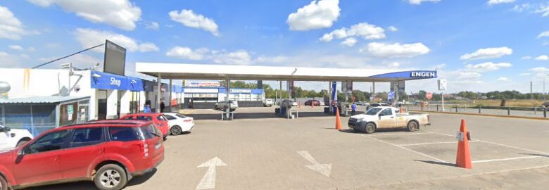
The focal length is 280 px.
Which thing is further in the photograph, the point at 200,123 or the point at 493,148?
the point at 200,123

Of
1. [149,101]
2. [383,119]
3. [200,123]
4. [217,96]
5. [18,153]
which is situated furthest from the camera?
[217,96]

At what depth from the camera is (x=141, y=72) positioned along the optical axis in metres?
20.6

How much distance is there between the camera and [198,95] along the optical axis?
178 feet

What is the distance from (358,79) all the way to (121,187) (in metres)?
27.8

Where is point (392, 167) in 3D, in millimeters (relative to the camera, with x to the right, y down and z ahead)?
(3232, 1997, 7555)

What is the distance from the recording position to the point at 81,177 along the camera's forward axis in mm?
5754

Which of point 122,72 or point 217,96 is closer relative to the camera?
point 122,72

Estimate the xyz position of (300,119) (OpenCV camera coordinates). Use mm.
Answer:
(2350, 2162, 24531)

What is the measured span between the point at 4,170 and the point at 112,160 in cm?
200

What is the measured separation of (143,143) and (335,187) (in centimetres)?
425

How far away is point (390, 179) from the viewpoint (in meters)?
6.48

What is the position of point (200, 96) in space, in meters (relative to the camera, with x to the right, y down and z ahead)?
(-14.45, 0.21, 54.16)

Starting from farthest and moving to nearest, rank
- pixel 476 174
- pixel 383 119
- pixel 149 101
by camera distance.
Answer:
pixel 149 101, pixel 383 119, pixel 476 174

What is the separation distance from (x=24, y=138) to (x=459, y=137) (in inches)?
545

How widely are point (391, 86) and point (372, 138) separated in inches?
844

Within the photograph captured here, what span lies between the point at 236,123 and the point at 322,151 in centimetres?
1211

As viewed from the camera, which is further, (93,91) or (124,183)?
(93,91)

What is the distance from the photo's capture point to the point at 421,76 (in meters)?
25.5

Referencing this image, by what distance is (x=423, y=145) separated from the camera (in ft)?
36.4

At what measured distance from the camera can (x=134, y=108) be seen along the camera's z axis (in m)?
24.7

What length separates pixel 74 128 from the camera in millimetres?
5969

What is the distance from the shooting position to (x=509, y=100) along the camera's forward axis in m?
66.1
